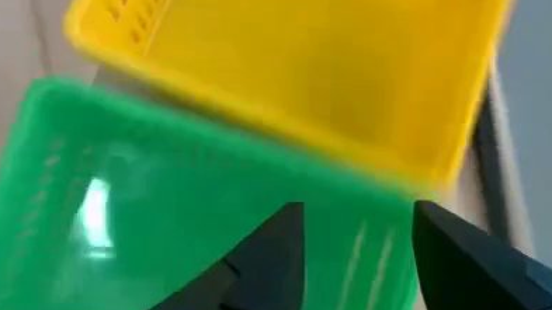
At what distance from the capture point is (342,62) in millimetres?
244

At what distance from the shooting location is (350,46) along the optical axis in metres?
0.245

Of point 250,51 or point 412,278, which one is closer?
point 412,278

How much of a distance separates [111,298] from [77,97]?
0.092 metres

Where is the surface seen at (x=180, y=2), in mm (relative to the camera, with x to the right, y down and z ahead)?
(-47, -76, 235)

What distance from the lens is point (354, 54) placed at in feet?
0.803

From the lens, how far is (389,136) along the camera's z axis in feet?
0.783

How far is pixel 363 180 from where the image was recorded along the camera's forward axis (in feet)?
0.574

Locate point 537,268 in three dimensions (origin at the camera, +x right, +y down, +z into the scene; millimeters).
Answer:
(42, 18, 70)

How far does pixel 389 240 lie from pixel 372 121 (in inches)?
2.83

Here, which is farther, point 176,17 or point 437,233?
point 176,17

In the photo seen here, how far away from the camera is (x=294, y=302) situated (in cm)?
8.5

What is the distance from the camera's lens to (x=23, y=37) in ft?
1.197

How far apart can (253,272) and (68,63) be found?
1.136 ft

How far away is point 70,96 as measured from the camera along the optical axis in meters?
0.158

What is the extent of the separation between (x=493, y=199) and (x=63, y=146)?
0.288m

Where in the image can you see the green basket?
(148, 229)

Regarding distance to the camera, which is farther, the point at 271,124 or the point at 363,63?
the point at 363,63
